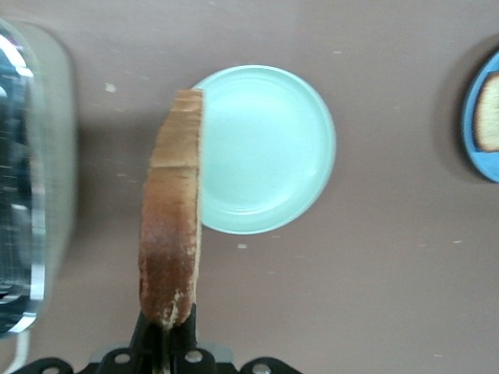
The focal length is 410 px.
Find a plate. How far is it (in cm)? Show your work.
Location: (269, 140)
Edge pixels: (263, 66), (270, 230)
Apparent span = sqrt((270 - 263)**2 + (230 - 66)**2) = 164 px
Real span ~ 19.7 cm
Depth = focal length * real span / apparent span = 410 * 19.7 / 164 = 49.2 cm
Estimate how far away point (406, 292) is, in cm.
58.3
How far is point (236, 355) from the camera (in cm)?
57.0
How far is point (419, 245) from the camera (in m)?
0.564
